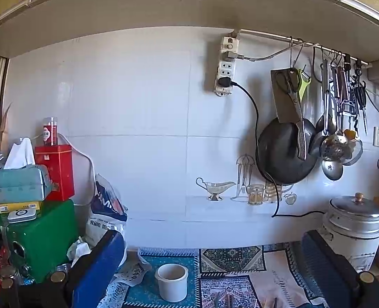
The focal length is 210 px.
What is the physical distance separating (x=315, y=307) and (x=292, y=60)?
82.1cm

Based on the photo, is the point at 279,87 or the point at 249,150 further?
the point at 249,150

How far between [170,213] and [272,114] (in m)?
0.492

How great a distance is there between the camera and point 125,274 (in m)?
0.611

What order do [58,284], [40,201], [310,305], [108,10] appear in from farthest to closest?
1. [40,201]
2. [108,10]
3. [310,305]
4. [58,284]

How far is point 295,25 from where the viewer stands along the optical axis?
0.518 m

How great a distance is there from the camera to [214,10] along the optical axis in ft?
1.703

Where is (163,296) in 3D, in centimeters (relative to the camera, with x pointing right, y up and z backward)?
(-8.7, -41.1, -51.5)

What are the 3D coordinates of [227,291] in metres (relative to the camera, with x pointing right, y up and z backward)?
(0.108, -0.431, -0.554)

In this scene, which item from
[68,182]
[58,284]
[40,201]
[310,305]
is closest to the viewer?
[58,284]

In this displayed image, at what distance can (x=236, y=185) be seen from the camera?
703mm

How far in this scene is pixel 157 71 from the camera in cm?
66.7

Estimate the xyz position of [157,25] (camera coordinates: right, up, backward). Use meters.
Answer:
(-0.122, 0.444, -0.630)

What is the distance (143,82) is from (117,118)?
14.8 cm

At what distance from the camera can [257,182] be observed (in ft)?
2.299

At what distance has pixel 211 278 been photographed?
2.077ft

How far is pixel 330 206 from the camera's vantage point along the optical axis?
0.592m

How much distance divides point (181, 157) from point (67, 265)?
0.523 metres

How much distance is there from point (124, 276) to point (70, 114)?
0.595 meters

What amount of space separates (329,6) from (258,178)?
59.7 cm

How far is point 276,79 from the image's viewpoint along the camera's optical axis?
60.0cm

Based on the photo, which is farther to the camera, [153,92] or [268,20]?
[153,92]
